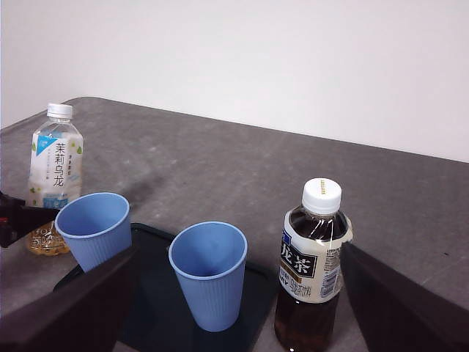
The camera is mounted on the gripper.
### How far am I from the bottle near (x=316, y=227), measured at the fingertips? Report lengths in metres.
0.164

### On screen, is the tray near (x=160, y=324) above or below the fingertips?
below

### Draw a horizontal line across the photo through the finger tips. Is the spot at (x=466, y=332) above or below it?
below

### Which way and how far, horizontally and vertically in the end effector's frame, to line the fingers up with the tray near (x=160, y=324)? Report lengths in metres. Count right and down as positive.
-0.095, 0.235

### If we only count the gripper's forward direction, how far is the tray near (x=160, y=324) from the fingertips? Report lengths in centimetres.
19.8

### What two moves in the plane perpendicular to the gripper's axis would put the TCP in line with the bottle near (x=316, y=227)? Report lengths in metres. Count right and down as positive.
0.063, 0.068

